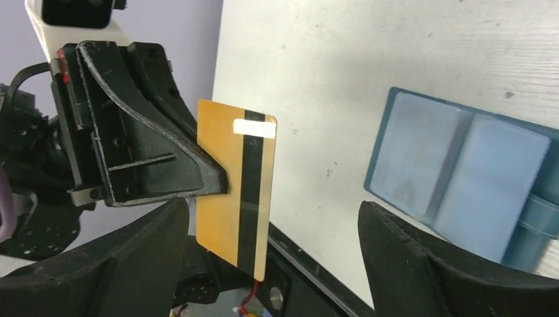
(1) How far is the point at (294, 265) from me, looking through this camera?
Solution: Roughly 46.2 cm.
(2) Which is the closer of the two, the point at (485, 37) or the point at (117, 163)?
Solution: The point at (117, 163).
(3) Kindly provide the distance between the point at (485, 37) and the point at (294, 265).
Solution: Roughly 33.2 cm.
(4) Could you estimate how much farther the point at (287, 45) is from the camera than the point at (147, 237)?
Solution: Roughly 37.7 cm.
(5) Along the viewing direction, how far away is the point at (60, 147)?
Solution: Roughly 26.0 cm.
